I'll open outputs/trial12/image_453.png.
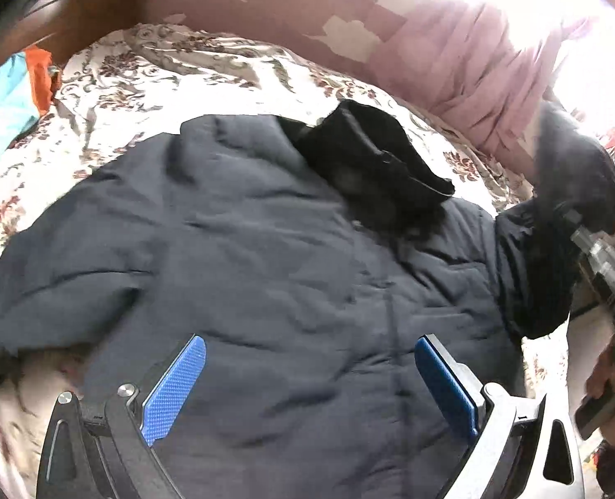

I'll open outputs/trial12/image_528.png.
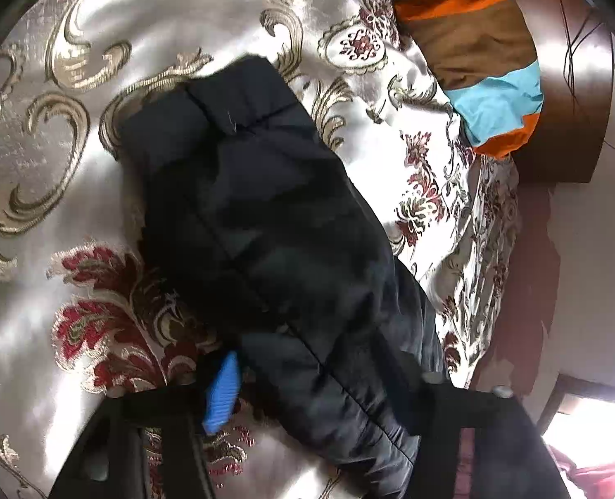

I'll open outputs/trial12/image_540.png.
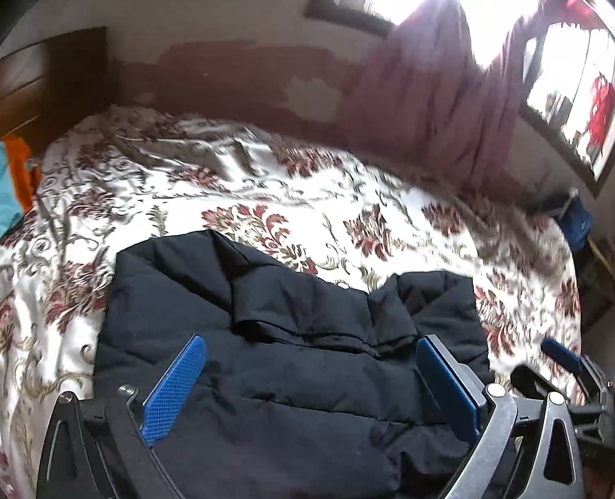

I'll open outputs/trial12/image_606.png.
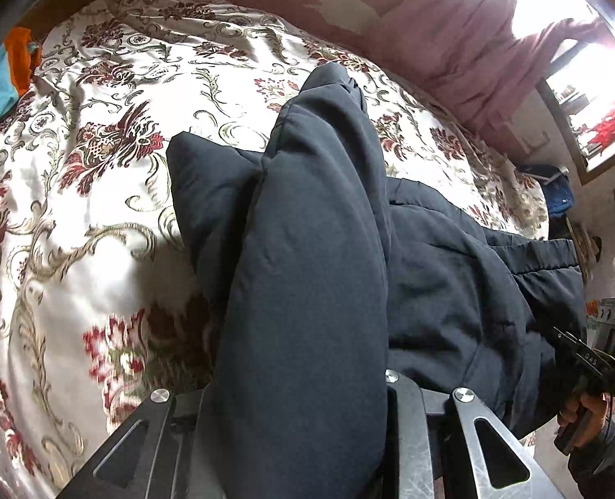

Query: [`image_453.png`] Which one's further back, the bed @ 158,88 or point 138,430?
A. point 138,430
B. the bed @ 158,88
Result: B
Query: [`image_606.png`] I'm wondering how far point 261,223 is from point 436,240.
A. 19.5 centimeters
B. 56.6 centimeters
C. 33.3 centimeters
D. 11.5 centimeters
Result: D
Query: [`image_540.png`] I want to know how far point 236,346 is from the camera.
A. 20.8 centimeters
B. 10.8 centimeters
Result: A
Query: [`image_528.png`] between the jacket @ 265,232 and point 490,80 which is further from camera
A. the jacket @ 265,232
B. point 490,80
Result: B
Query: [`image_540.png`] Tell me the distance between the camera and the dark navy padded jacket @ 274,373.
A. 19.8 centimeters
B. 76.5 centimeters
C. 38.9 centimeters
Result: A
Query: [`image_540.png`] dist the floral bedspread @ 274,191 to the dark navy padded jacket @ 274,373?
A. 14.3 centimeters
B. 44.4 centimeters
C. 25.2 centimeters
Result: B
